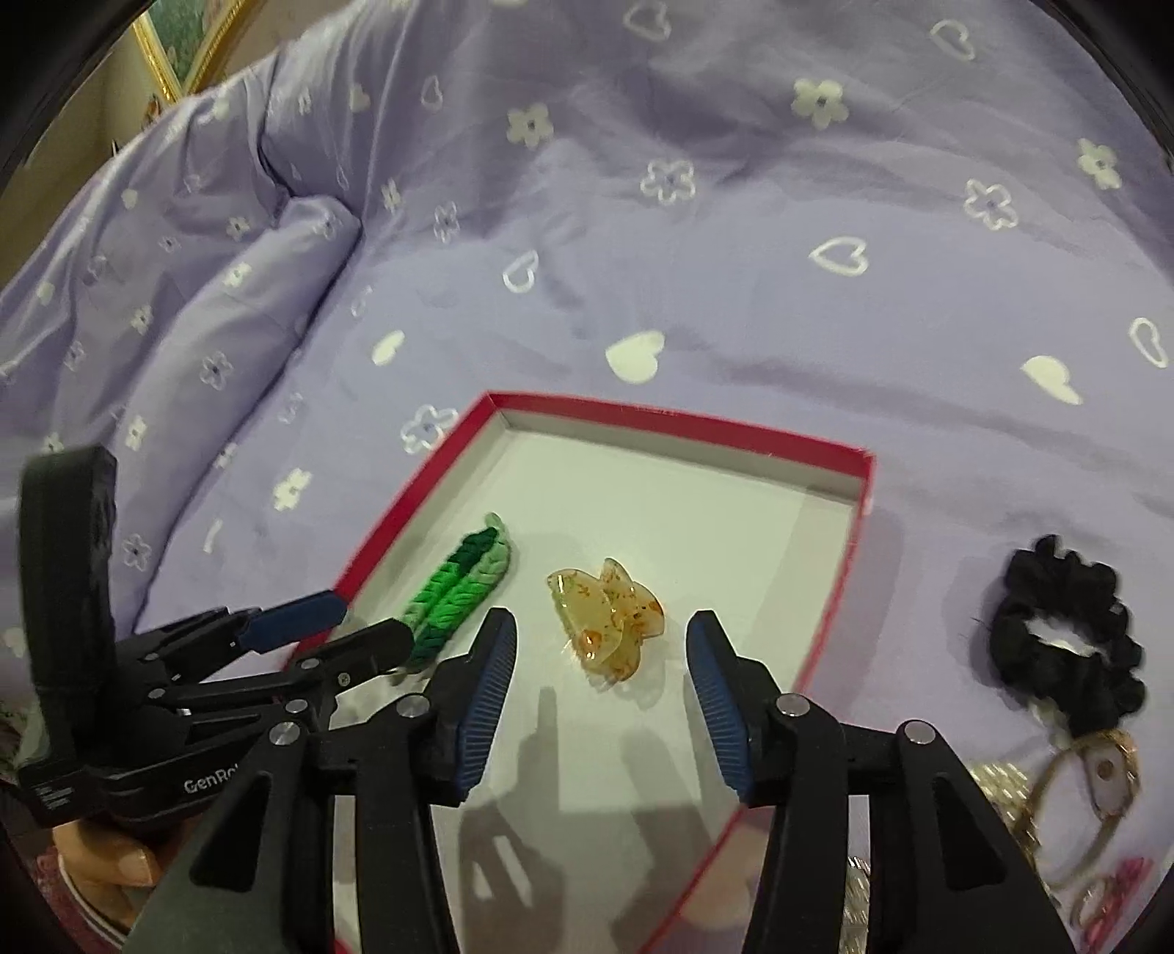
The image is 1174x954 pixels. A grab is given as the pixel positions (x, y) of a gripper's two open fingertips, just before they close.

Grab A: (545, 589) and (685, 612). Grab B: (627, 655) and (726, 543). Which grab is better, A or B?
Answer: A

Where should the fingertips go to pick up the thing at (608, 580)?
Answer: [[559, 674], [669, 573]]

